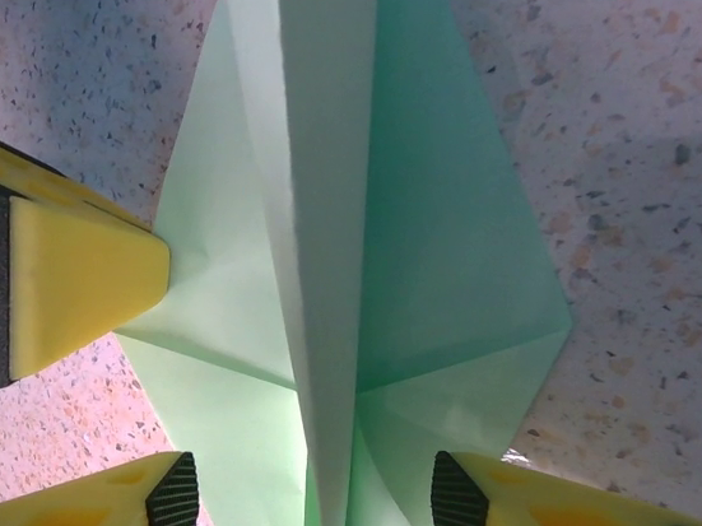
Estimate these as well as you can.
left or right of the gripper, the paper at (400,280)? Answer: right
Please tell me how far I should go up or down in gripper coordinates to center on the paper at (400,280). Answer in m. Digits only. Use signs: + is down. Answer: -0.026
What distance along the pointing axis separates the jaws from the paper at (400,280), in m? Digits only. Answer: 0.030
